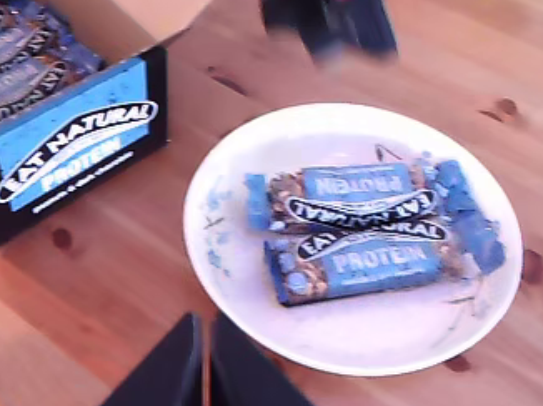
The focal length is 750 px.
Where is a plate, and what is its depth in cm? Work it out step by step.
Position in the image: (224, 233)
Edges: (185, 240), (520, 240)
Apparent size = 520 - 185 = 335 px
True size ≈ 19.3 cm
Distance = focal length · true size / apparent size = 750 · 19.3 / 335 = 43.2 cm
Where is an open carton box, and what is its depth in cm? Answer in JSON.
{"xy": [72, 150], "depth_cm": 45.7}
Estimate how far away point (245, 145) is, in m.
0.488
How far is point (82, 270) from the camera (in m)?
0.464
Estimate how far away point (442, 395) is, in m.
0.414
